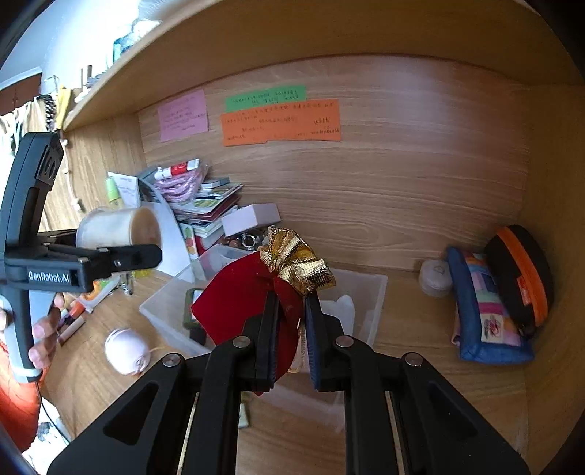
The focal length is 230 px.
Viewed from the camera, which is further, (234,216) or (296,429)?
(234,216)

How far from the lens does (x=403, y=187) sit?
0.989ft

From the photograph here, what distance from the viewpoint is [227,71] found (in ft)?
0.878

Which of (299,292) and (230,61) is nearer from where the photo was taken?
(299,292)

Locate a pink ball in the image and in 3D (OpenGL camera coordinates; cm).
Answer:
[126,350], at (-19.5, -12.9, -19.5)

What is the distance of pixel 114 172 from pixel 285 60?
434mm

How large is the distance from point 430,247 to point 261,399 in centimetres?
33.6

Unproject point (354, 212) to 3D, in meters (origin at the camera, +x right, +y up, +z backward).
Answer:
(0.105, 0.051, -0.353)

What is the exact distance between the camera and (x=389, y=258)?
1.199 ft

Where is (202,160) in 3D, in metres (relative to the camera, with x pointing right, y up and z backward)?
(-0.163, 0.154, -0.378)

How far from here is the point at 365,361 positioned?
0.203 ft

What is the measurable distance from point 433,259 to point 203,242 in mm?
396

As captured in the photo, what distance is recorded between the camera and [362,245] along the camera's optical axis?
0.375m

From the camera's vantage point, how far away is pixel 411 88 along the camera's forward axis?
0.221m

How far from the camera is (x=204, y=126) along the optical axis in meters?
0.367

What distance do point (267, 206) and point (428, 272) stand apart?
0.944 ft

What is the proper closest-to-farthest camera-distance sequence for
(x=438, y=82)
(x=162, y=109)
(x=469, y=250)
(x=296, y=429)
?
(x=296, y=429) < (x=438, y=82) < (x=469, y=250) < (x=162, y=109)

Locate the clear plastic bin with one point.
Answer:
(365, 292)

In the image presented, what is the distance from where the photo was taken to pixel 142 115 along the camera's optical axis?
39.8cm
